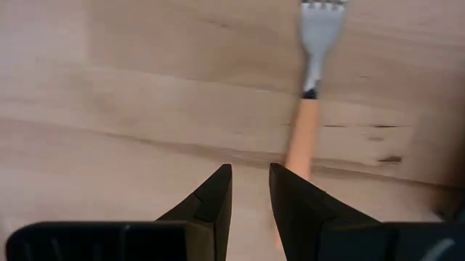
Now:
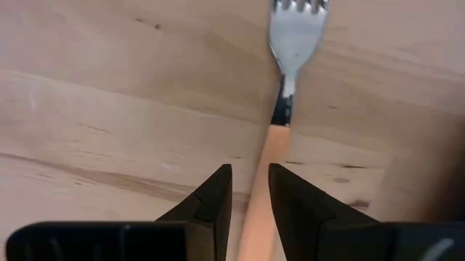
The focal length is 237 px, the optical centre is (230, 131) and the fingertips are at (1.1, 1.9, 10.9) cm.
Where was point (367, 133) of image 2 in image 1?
[395, 97]
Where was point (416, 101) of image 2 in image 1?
[436, 65]
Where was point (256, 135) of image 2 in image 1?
[291, 104]
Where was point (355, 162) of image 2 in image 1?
[387, 122]
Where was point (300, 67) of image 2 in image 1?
[323, 52]
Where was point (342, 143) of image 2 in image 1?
[373, 106]
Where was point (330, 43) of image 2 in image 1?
[356, 24]
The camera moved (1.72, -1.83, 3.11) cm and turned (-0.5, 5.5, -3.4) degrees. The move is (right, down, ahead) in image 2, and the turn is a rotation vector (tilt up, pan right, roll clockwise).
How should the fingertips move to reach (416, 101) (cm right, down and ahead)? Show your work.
Match in image 1: (436, 65)
Lens distortion: small
Corrected for the turn = (436, 65) rotated by (0.5, -5.5, 3.4) degrees = (403, 79)
Disparity in y = 79 − 101 = -22 px
Pixels from centre = 79 − 131 = -52 px
Depth = (focal length × move down − pixels from centre × move ahead) ÷ disparity = (237 × (-1.83) − (-52) × 3.11) ÷ (-22) = (-433.71 − (-161.72)) ÷ (-22) = -271.99 ÷ (-22) = 12.4 cm
Right of the camera ≈ 9.9 cm
Down from the camera ≈ -1.6 cm
Offset = (right, down, depth) − fingertips = (9.9, -1.6, 12.4) − (1.1, 1.9, 10.9) = (8.8, -3.5, 1.5) cm
Between the fingers? no
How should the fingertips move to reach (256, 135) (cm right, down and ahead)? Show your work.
Match in image 1: (291, 104)
Lens distortion: small
Corrected for the turn = (291, 104) rotated by (0.5, -5.5, 3.4) degrees = (269, 105)
Disparity in y = 105 − 135 = -30 px
Pixels from centre = 105 − 131 = -26 px
Depth = (focal length × move down − pixels from centre × move ahead) ÷ disparity = (237 × (-1.83) − (-26) × 3.11) ÷ (-30) = (-433.71 − (-80.86)) ÷ (-30) = -352.85 ÷ (-30) = 11.8 cm
Right of the camera = (x − centre x) × depth ÷ focal length = (256 − 230) × 11.8 ÷ 237 = 1.3 cm
Down from the camera = (y − centre y) × depth ÷ focal length = (135 − 131) × 11.8 ÷ 237 = 0.2 cm
Offset = (right, down, depth) − fingertips = (1.3, 0.2, 11.8) − (1.1, 1.9, 10.9) = (0.2, -1.7, 0.9) cm
Between the fingers? maybe
